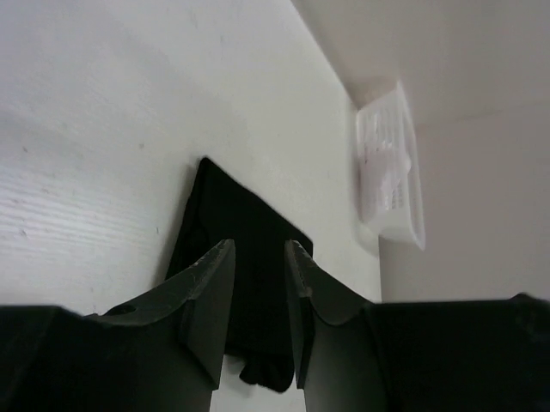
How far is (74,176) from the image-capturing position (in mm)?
203

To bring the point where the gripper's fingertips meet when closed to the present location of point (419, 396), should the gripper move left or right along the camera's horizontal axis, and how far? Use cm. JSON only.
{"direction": "right", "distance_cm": 1.8}

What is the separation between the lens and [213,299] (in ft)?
0.314

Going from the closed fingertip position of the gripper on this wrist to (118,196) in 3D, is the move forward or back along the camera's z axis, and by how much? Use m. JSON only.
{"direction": "forward", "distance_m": 0.078}

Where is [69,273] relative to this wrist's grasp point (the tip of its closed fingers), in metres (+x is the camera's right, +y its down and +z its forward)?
(-0.112, 0.020, 0.044)

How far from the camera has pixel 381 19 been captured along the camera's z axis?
0.588 m

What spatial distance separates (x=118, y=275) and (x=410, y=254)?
77.9 centimetres

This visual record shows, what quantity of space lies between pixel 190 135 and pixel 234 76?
11.1 centimetres

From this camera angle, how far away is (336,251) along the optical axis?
574mm

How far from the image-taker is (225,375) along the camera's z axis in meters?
0.300

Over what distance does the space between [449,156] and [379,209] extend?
32.7 cm

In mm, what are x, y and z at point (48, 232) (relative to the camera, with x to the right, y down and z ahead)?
(-124, 12, 187)

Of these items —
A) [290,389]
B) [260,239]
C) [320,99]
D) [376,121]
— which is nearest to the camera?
[260,239]

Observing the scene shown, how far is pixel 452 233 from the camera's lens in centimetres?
81.1

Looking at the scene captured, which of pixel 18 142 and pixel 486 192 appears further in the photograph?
pixel 486 192

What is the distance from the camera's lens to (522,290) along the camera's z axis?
0.709 metres

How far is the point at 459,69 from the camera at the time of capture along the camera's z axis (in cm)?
69.2

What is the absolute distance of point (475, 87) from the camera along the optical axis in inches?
29.05

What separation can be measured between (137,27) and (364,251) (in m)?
0.605

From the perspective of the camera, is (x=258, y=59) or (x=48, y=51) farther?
(x=258, y=59)

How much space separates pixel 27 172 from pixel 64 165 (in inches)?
0.82

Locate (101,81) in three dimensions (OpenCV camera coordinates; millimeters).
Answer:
(-114, -88, 226)

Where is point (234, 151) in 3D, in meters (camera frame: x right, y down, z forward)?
(-0.036, -0.062, 0.350)

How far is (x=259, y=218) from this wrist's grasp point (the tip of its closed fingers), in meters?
0.206

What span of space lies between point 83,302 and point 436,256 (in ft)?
2.652

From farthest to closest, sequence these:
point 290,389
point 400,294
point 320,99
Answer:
point 400,294, point 320,99, point 290,389

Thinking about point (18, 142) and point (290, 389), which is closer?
point (18, 142)
